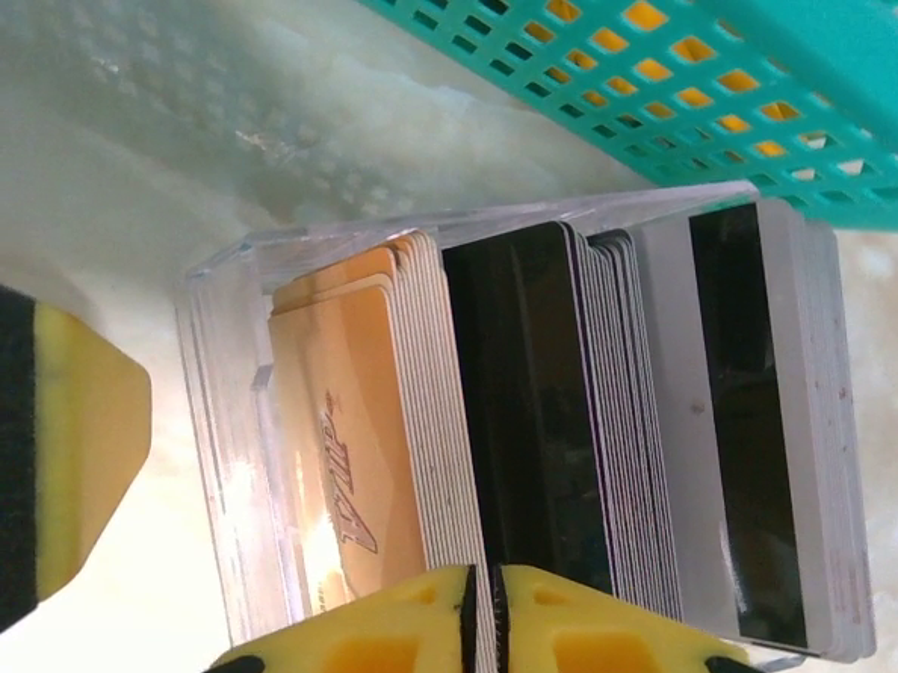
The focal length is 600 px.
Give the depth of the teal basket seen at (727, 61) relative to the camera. 10.2 centimeters
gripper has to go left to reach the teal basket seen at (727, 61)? No
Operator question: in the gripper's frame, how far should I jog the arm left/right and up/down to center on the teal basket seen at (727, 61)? Right: 4.2 centimeters, then up: 7.6 centimeters
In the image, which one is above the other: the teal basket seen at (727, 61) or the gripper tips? The teal basket seen at (727, 61)
